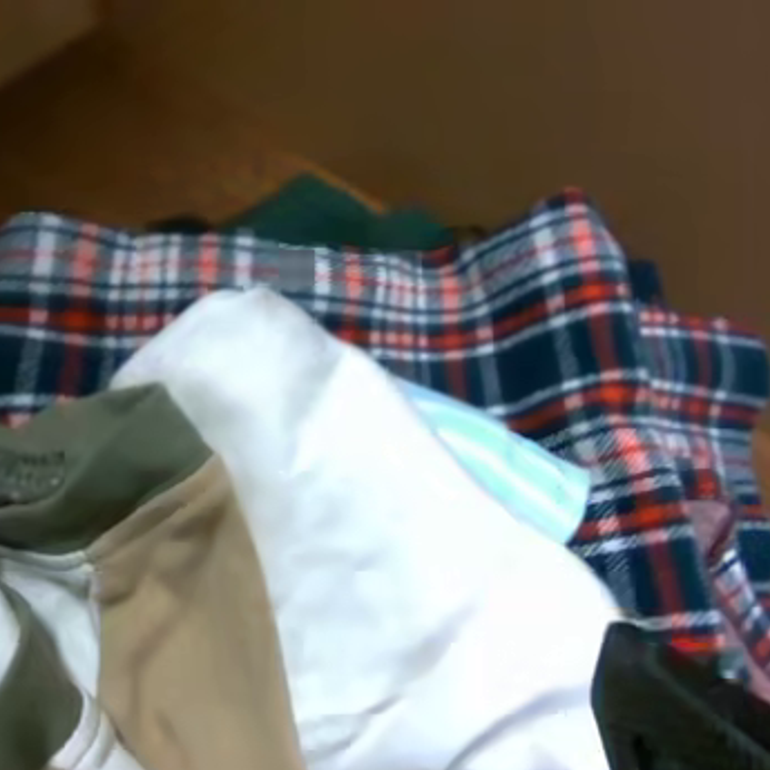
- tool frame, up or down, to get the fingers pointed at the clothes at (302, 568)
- The gripper should go down.
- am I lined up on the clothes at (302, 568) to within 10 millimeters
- no
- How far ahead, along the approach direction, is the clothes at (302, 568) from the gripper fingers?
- Around 47 millimeters to go.
